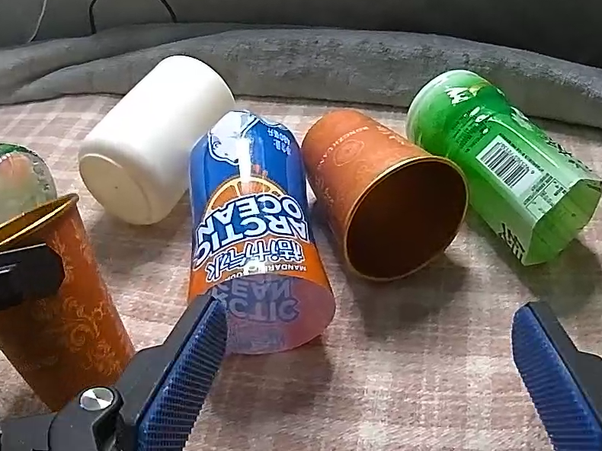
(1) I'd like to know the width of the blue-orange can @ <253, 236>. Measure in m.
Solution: 0.054 m
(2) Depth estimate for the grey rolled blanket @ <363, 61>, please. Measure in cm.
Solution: 35.1 cm
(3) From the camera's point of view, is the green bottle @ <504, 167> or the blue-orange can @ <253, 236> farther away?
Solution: The green bottle
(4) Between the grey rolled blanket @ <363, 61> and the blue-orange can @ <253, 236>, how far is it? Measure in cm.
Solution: 20.4 cm
